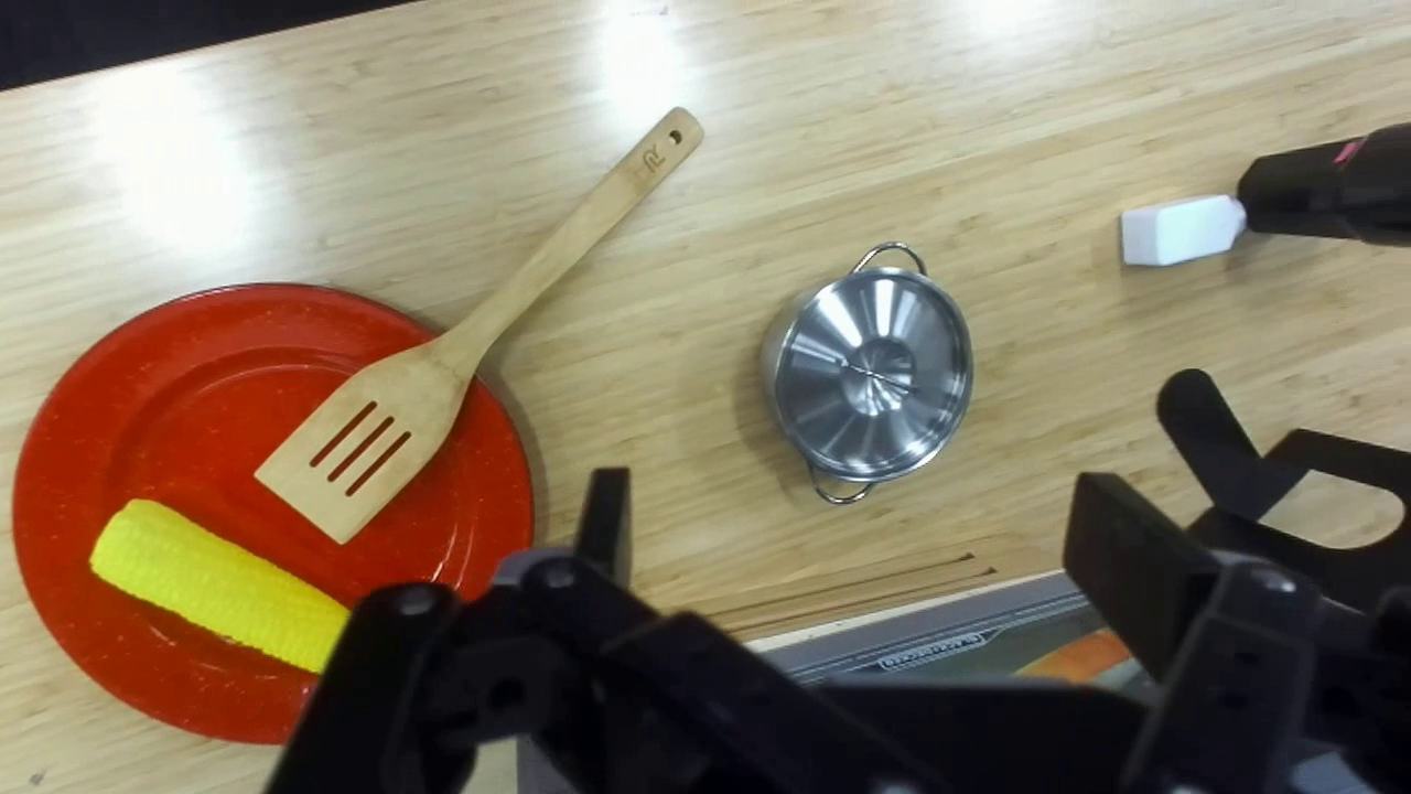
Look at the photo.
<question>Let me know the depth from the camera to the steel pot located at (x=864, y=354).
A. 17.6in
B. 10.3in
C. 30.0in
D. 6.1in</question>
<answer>A</answer>
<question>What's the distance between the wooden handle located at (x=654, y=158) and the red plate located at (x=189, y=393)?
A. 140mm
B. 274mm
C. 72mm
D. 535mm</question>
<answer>B</answer>
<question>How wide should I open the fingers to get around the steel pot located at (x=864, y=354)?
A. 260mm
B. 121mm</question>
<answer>B</answer>
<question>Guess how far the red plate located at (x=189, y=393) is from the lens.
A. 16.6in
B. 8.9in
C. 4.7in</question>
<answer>A</answer>
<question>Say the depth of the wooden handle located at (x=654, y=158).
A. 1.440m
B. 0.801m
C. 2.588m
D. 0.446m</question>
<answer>D</answer>
